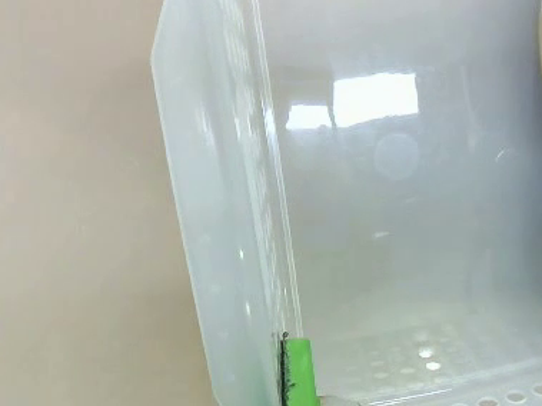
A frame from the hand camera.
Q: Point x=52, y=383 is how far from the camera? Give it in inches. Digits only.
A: 10.0
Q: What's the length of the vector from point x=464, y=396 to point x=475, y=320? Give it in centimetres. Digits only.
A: 3.8
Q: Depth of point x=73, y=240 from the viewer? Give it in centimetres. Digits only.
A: 23.3
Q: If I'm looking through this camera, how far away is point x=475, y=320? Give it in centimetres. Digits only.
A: 21.8
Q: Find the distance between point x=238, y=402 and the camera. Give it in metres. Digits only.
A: 0.098
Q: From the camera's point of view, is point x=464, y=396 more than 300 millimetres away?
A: no
